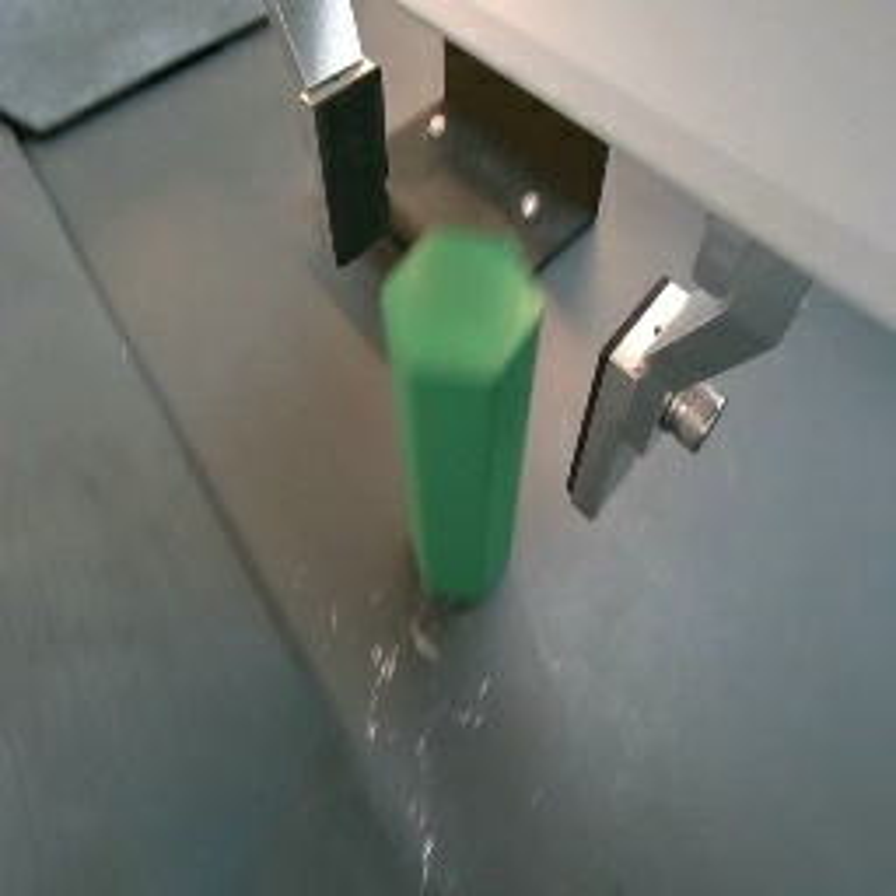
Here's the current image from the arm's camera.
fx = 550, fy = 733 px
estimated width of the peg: 3.4 cm.
